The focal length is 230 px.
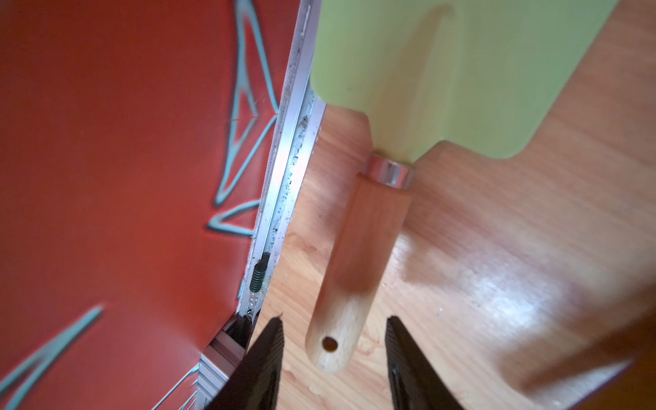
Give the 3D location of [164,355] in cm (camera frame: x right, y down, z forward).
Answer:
(-13.1, 11.5, 17.8)

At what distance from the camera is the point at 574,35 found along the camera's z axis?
0.202 feet

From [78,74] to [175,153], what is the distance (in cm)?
4.1

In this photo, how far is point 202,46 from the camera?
92 millimetres

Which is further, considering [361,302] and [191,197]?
[191,197]

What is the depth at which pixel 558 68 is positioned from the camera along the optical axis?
2.56 inches

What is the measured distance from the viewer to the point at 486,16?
67mm

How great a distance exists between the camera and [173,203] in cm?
11.7

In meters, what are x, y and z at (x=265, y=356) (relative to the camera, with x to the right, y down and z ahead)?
(-0.021, 0.048, 0.075)

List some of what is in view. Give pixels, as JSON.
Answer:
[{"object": "end green shovel", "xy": [358, 256]}]

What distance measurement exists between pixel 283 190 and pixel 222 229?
51 millimetres

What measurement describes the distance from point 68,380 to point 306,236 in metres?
0.129

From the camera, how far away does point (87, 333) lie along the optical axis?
10.7 cm

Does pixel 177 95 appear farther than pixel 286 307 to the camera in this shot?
No

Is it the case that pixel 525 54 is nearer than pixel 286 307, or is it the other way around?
pixel 525 54

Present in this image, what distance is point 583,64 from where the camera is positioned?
6.3 centimetres

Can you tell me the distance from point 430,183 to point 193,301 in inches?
7.43

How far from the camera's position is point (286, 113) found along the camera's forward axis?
15.5 centimetres
